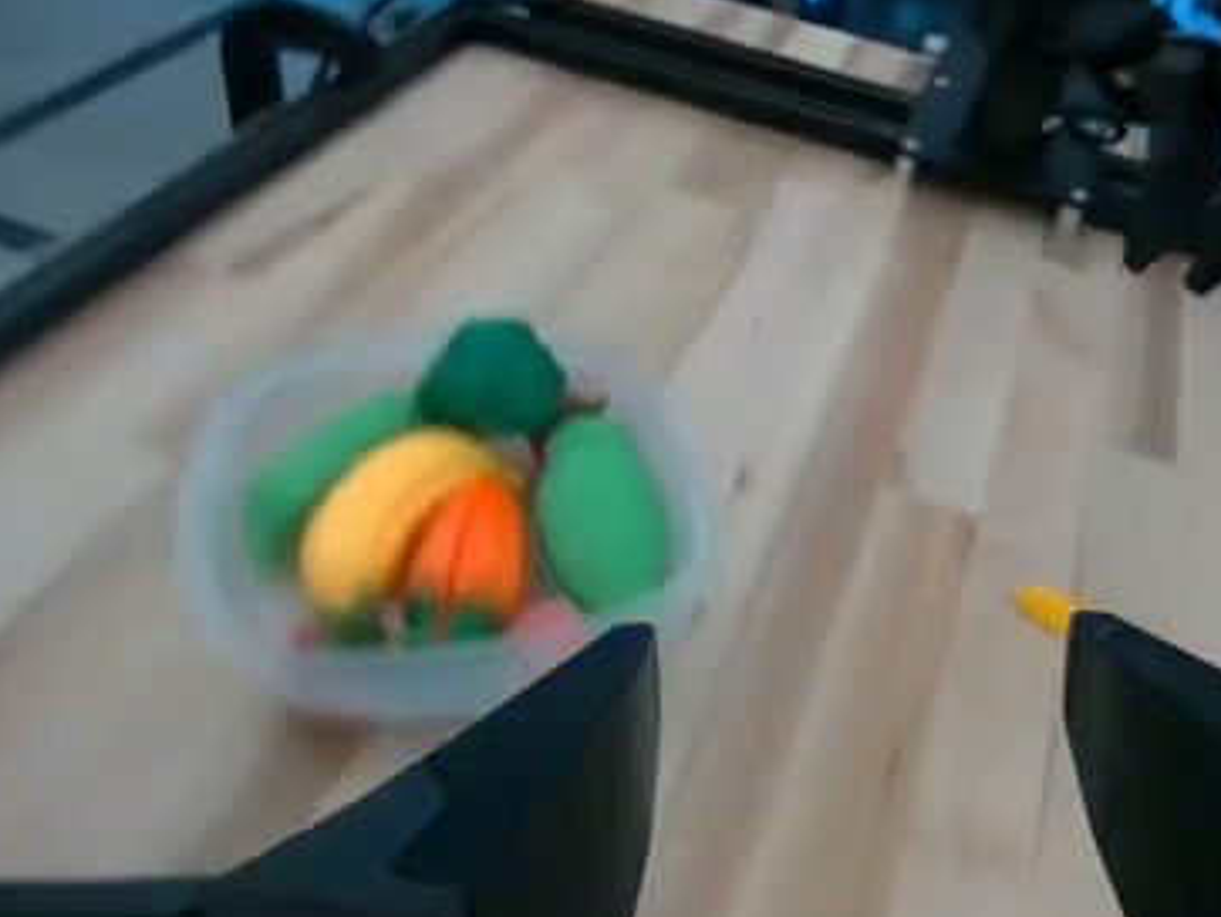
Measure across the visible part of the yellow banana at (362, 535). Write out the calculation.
Actual size ≈ 8.0 cm
Edge pixels: (305, 590), (467, 437)
Size in the image = sqrt((467 - 305)^2 + (590 - 437)^2) = 223 px
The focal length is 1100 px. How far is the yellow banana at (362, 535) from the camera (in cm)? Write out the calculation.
Depth = focal length * actual size / size in the image = 1100 * 8.0 / 223 = 39.5 cm
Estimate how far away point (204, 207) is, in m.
0.546
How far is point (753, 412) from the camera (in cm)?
51.0
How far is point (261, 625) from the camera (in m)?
0.356
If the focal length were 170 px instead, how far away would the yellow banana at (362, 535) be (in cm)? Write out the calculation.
Depth = focal length * actual size / size in the image = 170 * 8.0 / 223 = 6.1 cm
